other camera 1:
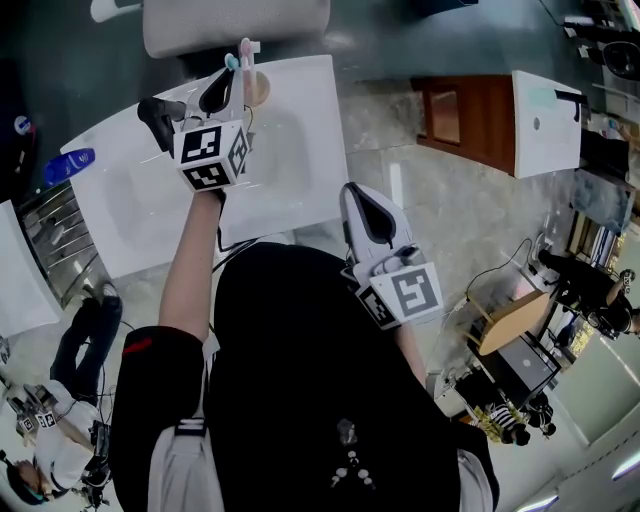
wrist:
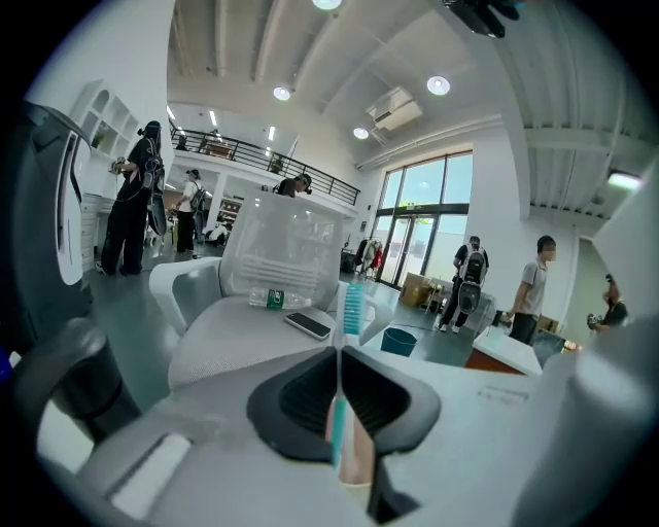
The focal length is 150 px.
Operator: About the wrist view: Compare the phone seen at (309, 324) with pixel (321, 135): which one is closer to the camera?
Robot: The phone seen at (309, 324) is nearer the lens.
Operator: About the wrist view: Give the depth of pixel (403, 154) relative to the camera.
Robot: Maybe 4.25 meters.
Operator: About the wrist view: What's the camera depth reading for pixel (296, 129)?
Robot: Looks like 4.46 meters.
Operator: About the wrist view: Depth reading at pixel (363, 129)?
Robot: Somewhere near 3.89 meters.
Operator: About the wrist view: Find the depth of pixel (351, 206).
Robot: I'd say 6.00 meters.
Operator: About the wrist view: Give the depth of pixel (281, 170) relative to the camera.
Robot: Its depth is about 4.72 meters.
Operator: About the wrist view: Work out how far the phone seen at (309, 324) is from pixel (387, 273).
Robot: About 4.78 meters apart.
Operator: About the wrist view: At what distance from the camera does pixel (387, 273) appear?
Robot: That's 4.88 meters.
